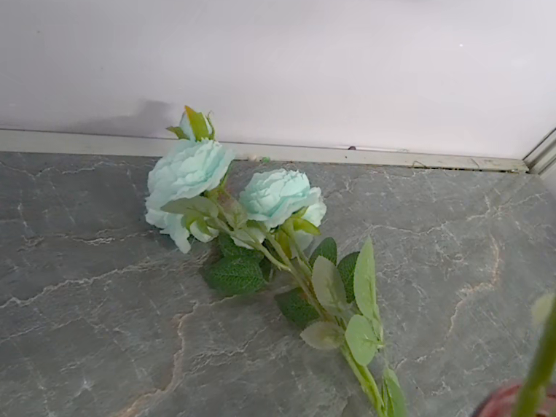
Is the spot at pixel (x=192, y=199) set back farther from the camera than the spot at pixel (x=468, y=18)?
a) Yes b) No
b) No
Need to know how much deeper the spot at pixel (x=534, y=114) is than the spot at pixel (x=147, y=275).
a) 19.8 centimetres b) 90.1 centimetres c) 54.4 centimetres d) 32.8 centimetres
d) 32.8 centimetres
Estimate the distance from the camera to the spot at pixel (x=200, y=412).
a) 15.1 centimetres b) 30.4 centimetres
b) 30.4 centimetres
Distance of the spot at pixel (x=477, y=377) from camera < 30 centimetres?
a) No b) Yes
a) No
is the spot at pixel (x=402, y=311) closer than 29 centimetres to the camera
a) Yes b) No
b) No
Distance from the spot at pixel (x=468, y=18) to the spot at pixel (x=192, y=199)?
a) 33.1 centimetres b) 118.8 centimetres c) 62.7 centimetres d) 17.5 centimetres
a) 33.1 centimetres
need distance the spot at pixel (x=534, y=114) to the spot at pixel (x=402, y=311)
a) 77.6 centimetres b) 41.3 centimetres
b) 41.3 centimetres
